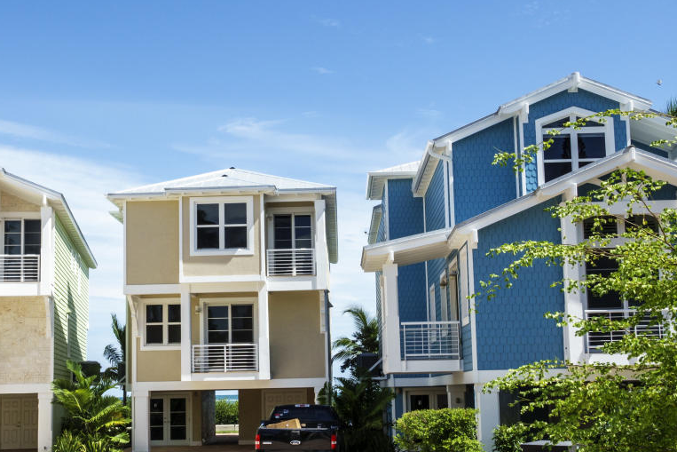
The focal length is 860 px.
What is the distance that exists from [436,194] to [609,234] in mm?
18669

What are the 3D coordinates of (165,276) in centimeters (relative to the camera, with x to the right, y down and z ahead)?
(-536, 157, 2645)

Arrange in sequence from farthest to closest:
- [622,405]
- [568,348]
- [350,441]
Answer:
[350,441] → [568,348] → [622,405]

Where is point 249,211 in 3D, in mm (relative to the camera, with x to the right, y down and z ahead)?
(-2702, -427, 26158)

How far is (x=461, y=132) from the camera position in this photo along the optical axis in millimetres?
23968

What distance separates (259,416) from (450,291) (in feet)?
32.8

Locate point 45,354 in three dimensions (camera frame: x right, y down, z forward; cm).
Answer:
(-890, 391, 2567)

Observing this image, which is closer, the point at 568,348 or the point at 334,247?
the point at 568,348

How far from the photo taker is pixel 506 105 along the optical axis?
78.1ft

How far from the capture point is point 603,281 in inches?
283

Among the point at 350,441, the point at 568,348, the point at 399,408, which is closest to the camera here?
the point at 568,348

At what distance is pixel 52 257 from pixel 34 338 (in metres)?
2.54

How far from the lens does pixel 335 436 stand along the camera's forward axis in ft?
61.8

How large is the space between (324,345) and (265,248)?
357 cm

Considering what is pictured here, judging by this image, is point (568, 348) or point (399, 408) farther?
point (399, 408)

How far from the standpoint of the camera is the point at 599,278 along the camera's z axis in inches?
295

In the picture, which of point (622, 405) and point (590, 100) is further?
point (590, 100)

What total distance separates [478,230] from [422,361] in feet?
11.3

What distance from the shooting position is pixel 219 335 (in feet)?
89.1

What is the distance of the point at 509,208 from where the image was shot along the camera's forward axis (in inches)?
762

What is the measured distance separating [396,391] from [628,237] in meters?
20.2

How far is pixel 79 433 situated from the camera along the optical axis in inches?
971

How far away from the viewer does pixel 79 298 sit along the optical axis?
33.6m
